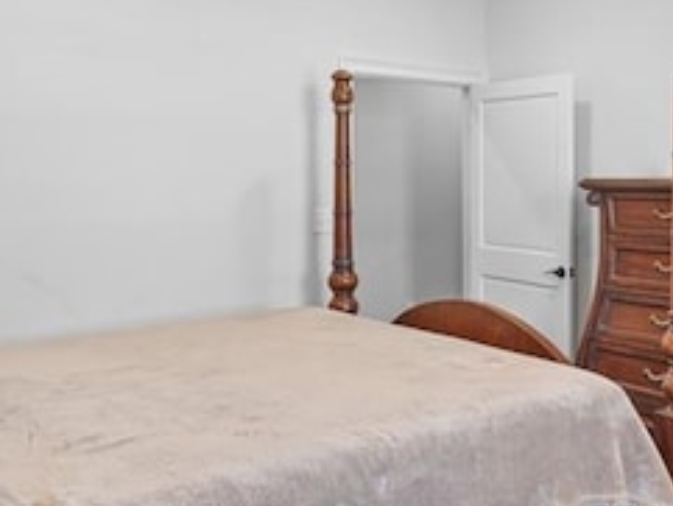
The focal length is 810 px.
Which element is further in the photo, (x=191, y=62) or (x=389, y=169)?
(x=389, y=169)

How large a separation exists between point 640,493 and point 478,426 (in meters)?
0.58

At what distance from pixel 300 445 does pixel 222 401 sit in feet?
1.56

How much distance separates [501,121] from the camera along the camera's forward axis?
4.54m

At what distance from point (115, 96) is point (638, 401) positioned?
2615 millimetres

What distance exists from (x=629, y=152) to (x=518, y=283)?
982mm

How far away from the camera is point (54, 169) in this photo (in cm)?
371

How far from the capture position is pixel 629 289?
11.2 feet

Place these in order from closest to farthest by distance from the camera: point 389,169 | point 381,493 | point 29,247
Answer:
point 381,493 < point 29,247 < point 389,169

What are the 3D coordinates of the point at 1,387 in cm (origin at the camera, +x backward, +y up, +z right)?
(-267, -37, -91)

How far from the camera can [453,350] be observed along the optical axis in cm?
269

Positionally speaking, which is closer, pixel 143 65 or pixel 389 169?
pixel 143 65

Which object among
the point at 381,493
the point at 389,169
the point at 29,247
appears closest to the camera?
the point at 381,493

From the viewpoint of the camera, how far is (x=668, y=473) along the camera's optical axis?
226 centimetres

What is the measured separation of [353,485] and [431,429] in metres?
0.24

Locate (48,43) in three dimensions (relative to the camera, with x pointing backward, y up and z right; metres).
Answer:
(-3.66, 0.88, -1.13)

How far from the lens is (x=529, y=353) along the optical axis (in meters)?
2.67

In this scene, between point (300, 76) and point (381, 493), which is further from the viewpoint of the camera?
point (300, 76)

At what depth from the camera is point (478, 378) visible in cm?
233

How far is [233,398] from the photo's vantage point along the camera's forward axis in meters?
2.34

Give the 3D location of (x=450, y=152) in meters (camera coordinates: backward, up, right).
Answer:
(-5.92, 0.74, 0.86)

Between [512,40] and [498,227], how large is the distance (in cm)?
114

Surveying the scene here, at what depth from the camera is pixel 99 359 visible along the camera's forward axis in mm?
3004
